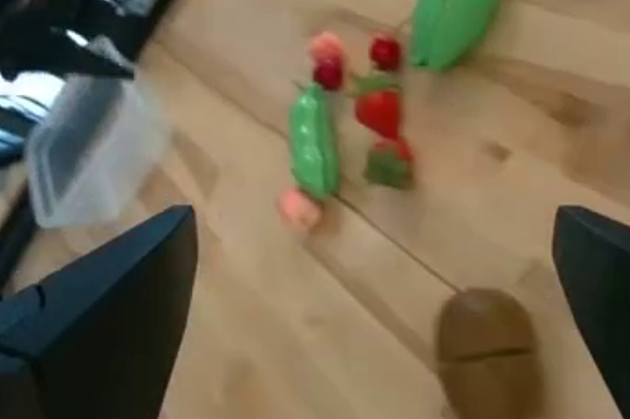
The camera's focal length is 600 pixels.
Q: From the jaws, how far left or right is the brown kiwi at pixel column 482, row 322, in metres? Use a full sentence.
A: To be in line with the brown kiwi at pixel column 482, row 322, the fingertips should slide 0.058 m to the right.
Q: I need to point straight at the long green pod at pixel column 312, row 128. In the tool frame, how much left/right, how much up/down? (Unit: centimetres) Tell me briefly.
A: It's 2.9 cm to the left and 9.9 cm down.
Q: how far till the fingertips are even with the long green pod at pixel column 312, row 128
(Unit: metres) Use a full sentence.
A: The approach depth from the fingertips to the long green pod at pixel column 312, row 128 is about 0.314 m.
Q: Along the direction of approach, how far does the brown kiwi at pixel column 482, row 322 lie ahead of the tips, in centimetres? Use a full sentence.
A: Looking down the gripper's axis, the fingertips are behind the brown kiwi at pixel column 482, row 322 by 13.4 cm.
